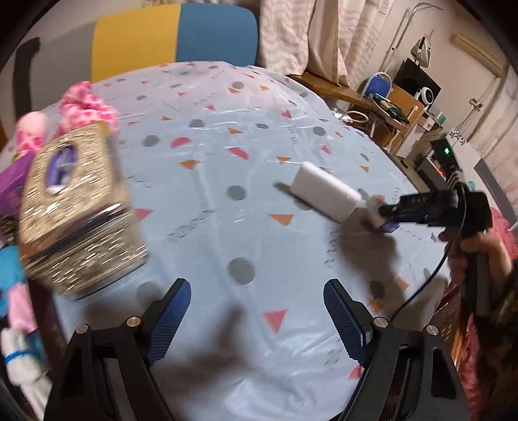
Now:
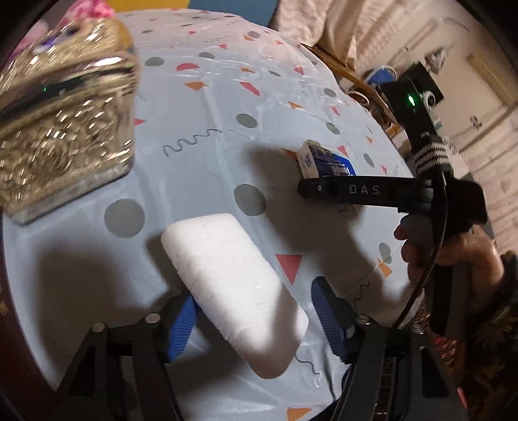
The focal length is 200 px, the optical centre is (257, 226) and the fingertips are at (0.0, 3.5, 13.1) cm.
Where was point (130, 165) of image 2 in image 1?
[147, 256]
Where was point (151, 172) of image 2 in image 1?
[163, 258]
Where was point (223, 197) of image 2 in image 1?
[218, 274]
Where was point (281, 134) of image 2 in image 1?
[269, 197]
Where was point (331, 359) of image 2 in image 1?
[316, 388]
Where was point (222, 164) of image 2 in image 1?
[216, 243]
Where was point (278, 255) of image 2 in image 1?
[265, 313]
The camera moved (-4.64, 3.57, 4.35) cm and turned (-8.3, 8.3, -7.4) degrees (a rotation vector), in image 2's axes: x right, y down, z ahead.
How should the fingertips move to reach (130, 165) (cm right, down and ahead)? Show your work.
In image 1: (147, 256)
Lens distortion: too large to triangulate
Depth by eye ≈ 12.4 cm
Right of the camera ≈ -9.6 cm
Down from the camera ≈ -4.6 cm
Offset = (right, down, depth) − fingertips = (-9.6, -4.6, 12.4) − (0.0, 3.5, 13.1) = (-9.6, -8.1, -0.7) cm
Is that point where the fingertips would close? no
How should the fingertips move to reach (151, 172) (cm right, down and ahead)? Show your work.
In image 1: (163, 258)
Lens distortion: too large to triangulate
Depth by eye ≈ 14.0 cm
Right of the camera ≈ -8.5 cm
Down from the camera ≈ -4.4 cm
Offset = (right, down, depth) − fingertips = (-8.5, -4.4, 14.0) − (0.0, 3.5, 13.1) = (-8.5, -7.9, 0.9) cm
Is that point where the fingertips would close? no
